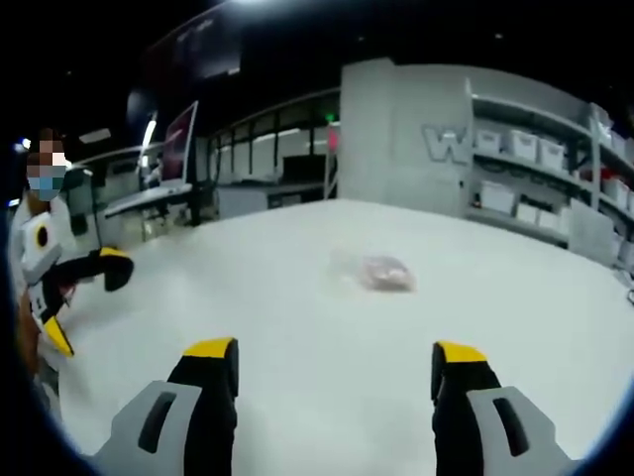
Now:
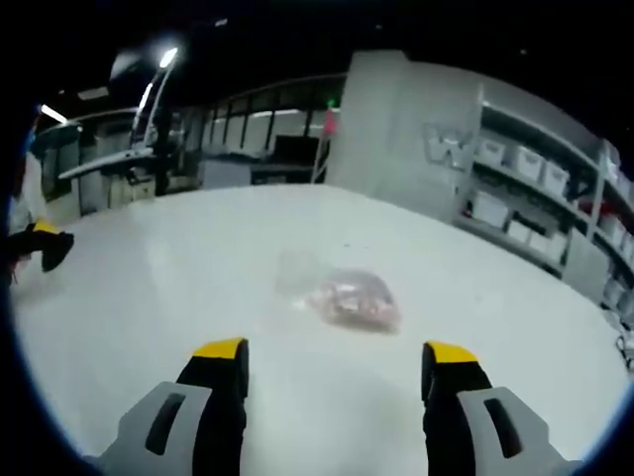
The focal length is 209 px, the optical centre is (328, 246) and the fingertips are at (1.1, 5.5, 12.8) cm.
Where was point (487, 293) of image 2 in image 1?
[500, 274]
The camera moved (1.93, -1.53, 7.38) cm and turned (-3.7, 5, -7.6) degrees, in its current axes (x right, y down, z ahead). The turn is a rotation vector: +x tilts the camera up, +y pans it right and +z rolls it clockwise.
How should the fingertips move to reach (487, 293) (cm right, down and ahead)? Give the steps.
Match in image 1: (500, 274)
Lens distortion: too large to triangulate
Estimated depth ≈ 24.9 cm
Right of the camera ≈ 24.7 cm
Down from the camera ≈ 7.2 cm
Offset = (right, down, depth) - fingertips = (24.7, 7.2, 24.9) - (1.1, 5.5, 12.8) = (23.6, 1.7, 12.1) cm
Would the fingertips close on that exact spot? no
